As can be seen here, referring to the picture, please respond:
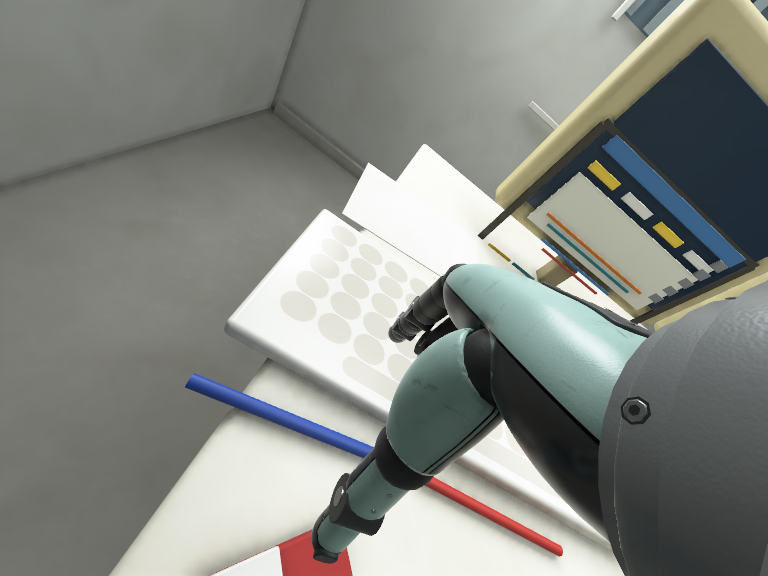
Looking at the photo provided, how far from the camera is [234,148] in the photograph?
5.660ft

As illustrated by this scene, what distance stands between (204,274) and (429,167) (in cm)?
93.0

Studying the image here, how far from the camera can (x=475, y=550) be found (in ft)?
1.27

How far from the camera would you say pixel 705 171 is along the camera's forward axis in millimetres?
708

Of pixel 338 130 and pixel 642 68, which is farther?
pixel 338 130

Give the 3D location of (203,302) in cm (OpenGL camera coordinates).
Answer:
(-65.9, -5.3, -114.3)

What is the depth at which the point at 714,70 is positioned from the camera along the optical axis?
2.003 ft

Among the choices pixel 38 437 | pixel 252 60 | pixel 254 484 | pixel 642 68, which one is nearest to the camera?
pixel 254 484

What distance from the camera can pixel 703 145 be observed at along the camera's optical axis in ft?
2.24

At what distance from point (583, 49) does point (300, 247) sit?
1.94m

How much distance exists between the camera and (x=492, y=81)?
175.0cm

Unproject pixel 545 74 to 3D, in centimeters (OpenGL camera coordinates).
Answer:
(86.1, 113.8, -167.0)

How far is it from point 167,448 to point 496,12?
2283 mm

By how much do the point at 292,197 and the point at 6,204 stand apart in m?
1.05

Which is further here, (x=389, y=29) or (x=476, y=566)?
(x=389, y=29)

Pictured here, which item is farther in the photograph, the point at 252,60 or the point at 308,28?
the point at 308,28

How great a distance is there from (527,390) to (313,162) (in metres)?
2.24

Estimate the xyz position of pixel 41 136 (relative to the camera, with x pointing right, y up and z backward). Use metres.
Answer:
(-1.106, 0.489, -1.011)

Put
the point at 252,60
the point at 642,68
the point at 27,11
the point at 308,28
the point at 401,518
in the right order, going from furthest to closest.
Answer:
1. the point at 308,28
2. the point at 252,60
3. the point at 27,11
4. the point at 642,68
5. the point at 401,518

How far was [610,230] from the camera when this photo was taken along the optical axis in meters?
0.83

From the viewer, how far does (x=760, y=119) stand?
2.078ft

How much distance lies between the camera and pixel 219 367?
41.21 inches
